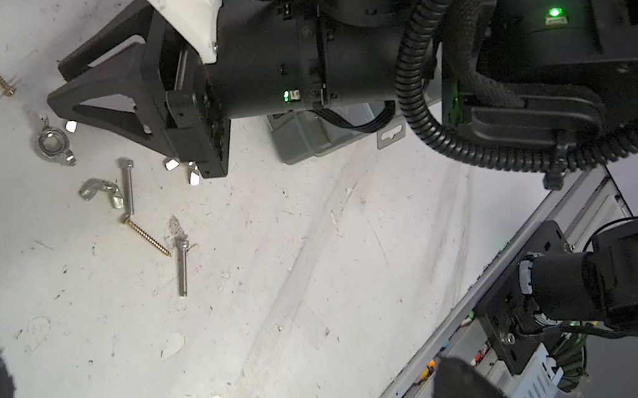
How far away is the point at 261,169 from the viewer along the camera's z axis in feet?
1.145

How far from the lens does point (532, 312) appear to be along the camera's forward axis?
0.512m

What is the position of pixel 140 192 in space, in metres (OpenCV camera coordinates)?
(-0.125, -0.004, 0.280)

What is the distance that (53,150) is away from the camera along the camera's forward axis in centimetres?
24.6

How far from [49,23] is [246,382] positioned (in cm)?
27.3

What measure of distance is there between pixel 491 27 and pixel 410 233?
0.266 meters

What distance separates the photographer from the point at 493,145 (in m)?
0.199

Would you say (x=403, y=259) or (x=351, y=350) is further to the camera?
(x=403, y=259)

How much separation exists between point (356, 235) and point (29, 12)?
0.312 m

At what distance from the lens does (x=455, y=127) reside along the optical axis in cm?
20.0

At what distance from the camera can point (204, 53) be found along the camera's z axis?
0.622ft

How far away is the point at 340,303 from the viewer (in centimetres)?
37.2

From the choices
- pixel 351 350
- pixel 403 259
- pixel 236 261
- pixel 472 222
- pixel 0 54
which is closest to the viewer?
pixel 0 54

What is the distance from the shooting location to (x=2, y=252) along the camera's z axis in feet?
0.726

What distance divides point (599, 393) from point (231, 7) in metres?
0.580

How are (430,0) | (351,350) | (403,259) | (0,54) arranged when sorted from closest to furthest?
(430,0)
(0,54)
(351,350)
(403,259)

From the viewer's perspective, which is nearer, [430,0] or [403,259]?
[430,0]

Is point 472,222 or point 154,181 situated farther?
point 472,222

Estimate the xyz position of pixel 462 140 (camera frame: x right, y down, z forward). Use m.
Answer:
(0.060, -0.026, 0.202)

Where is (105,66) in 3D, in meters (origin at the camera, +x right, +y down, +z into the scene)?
(-0.113, -0.065, 0.202)

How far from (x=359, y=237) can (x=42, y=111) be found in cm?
27.7

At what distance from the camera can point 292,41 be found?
19.7 centimetres

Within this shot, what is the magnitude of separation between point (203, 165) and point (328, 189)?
0.604 feet
